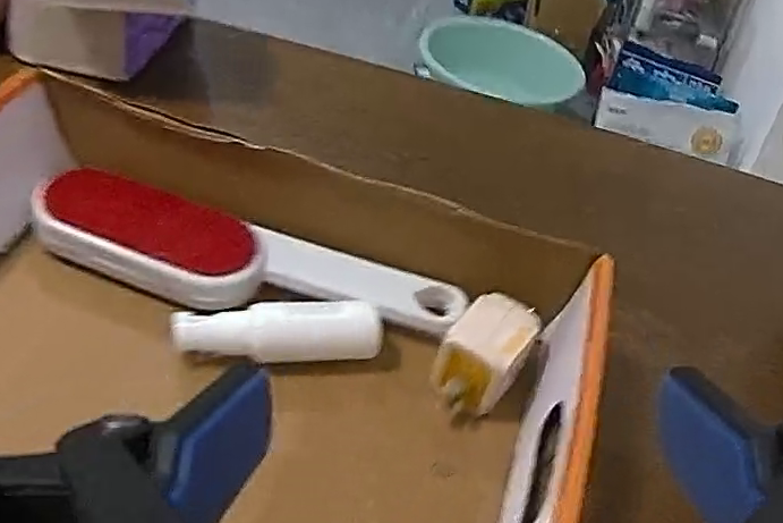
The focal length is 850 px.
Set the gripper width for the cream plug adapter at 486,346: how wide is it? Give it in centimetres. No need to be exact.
about 4 cm
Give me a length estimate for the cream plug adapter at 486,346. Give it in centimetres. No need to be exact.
about 6 cm
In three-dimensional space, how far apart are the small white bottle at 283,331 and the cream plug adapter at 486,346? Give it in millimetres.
about 94 mm
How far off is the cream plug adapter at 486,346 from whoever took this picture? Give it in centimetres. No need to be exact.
about 38 cm
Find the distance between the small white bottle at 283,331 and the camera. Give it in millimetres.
about 382 mm
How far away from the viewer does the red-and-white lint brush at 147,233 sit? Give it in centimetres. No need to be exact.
about 40 cm
